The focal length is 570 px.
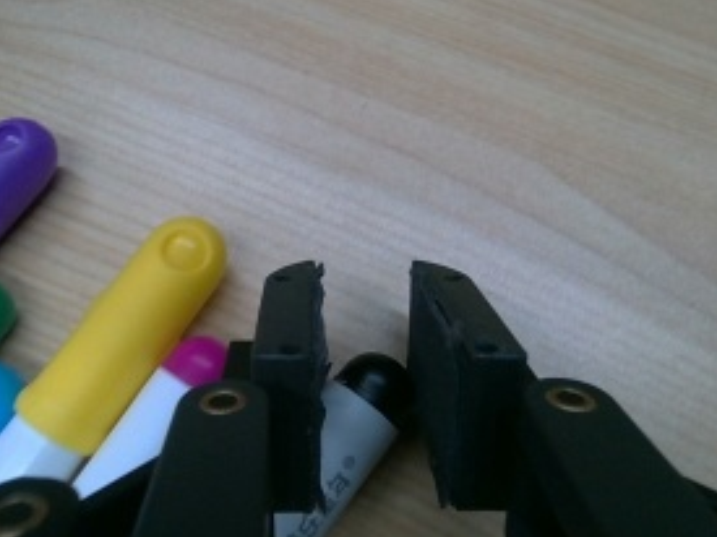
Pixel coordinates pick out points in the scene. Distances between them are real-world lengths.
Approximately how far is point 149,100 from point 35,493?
10.3 cm

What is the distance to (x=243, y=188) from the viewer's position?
12.5 cm

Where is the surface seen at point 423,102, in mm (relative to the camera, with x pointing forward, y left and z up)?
(134, -15, 39)

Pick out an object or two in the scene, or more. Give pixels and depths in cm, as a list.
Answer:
- black-capped marker [355, 415]: 8.4 cm

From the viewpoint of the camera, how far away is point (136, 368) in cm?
9.9

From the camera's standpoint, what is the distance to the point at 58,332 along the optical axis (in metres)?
0.11

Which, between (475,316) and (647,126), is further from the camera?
(647,126)

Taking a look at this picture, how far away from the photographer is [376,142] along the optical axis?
13.0 centimetres

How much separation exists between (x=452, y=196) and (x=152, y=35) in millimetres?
86

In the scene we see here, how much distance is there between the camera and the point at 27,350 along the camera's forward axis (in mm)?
111

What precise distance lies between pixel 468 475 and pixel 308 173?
2.99 inches

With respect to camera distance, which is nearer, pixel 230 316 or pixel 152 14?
pixel 230 316

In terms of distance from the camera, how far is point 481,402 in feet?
0.23

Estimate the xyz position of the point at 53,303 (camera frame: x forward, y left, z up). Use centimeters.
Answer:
(11.4, 6.4, -0.7)

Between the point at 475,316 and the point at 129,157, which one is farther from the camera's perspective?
the point at 129,157

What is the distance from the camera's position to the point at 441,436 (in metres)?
0.08

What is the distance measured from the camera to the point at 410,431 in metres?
0.09

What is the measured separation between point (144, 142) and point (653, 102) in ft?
0.39
